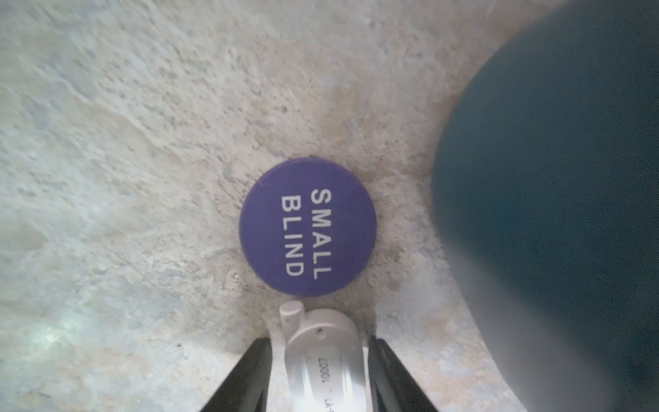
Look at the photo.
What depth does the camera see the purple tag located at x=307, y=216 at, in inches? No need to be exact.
3
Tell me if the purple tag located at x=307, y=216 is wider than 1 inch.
yes
